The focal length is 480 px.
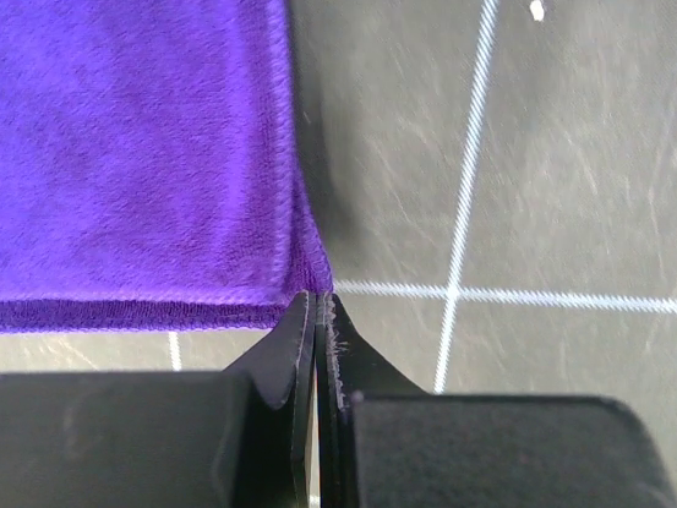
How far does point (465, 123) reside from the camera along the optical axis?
14.6 centimetres

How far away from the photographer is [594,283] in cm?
16.3

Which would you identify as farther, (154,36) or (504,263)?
(504,263)

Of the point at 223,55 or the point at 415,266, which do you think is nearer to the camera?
the point at 223,55

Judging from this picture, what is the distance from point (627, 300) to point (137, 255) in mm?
167

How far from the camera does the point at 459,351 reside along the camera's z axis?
17.8 cm

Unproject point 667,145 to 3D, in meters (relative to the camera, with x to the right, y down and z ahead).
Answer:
(0.098, -0.032, 0.144)

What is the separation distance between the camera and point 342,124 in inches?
5.89

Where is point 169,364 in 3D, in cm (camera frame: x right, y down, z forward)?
(-6.9, 4.5, 19.2)

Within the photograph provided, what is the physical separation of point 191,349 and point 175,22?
0.386ft

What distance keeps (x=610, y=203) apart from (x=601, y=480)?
142 millimetres

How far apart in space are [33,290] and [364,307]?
0.118 metres

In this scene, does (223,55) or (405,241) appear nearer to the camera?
(223,55)

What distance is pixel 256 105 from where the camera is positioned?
0.470ft

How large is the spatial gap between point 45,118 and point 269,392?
0.421 ft

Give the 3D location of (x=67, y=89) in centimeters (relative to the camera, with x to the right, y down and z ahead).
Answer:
(-8.4, -5.1, 14.4)

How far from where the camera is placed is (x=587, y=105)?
14.1 centimetres

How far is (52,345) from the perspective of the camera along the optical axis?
0.195m

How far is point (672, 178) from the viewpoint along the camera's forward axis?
0.147 m

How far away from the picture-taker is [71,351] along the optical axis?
7.68 inches

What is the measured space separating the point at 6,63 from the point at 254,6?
7.9 cm
